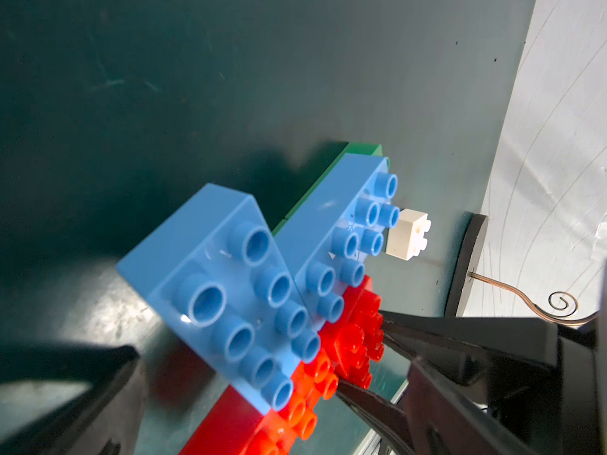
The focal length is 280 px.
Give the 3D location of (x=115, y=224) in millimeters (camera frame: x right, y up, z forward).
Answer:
(-54, 1, 74)

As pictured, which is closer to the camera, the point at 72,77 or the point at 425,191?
the point at 72,77

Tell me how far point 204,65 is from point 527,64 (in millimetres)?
691

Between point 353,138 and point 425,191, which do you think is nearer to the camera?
point 353,138

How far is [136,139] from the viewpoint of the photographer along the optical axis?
73 millimetres

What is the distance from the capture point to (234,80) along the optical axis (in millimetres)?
93

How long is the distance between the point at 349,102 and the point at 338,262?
87 millimetres

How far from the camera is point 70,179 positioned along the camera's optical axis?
0.208 feet

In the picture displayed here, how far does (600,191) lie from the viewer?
0.525 metres

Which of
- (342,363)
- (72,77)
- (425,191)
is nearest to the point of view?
(72,77)

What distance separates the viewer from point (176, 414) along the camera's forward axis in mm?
107

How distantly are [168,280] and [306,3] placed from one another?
11.3cm

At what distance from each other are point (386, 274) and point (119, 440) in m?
0.223

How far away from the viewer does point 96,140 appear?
0.066m

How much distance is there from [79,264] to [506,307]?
76.4 cm

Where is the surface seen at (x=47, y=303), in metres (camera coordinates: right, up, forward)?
(-0.067, -0.019, 0.065)

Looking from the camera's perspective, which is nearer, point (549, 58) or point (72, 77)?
point (72, 77)

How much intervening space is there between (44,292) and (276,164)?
0.285 ft

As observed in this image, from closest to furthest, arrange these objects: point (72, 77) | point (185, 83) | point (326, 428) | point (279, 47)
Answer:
point (72, 77) → point (185, 83) → point (279, 47) → point (326, 428)

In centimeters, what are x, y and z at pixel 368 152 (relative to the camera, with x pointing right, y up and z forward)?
(3.2, 3.6, 14.3)

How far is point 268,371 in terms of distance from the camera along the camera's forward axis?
81 mm

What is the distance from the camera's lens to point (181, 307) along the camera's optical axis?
5.9cm

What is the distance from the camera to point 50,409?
0.071 metres
